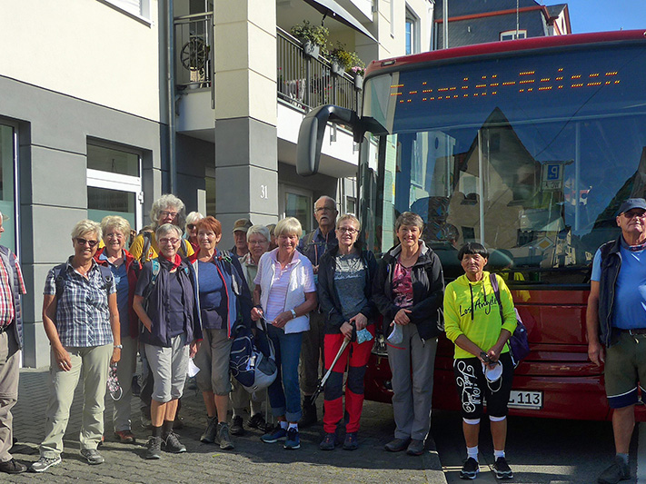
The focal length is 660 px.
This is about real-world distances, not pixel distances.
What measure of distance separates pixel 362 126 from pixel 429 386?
91.9 inches

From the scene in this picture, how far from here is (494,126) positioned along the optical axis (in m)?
5.17

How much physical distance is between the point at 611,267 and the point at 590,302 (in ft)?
0.97

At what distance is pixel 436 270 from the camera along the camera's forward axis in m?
5.03

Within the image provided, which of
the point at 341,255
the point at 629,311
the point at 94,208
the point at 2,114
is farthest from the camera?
the point at 94,208

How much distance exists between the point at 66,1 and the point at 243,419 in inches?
230

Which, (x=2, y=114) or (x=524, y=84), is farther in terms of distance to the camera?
(x=2, y=114)

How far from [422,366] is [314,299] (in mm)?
1026

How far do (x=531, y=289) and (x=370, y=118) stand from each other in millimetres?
2029

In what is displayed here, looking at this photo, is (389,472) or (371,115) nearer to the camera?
(389,472)

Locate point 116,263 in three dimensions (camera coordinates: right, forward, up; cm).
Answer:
(-168, 532, -18)

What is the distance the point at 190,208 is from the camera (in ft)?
35.5

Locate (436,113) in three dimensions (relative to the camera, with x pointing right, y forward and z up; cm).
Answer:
(93, 536, 105)

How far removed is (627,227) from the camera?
4.43 metres

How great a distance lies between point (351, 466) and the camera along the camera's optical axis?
478cm

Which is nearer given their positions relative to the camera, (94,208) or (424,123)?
(424,123)

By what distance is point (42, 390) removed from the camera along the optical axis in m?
7.00

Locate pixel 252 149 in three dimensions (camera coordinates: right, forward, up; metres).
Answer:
(-1.11, 10.30, 1.46)

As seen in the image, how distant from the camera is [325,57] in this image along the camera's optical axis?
14430 millimetres

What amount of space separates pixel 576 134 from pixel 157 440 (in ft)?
12.9

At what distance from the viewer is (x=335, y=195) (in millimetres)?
17392

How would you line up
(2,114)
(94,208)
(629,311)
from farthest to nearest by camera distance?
(94,208) → (2,114) → (629,311)

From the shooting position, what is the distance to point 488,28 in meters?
35.5
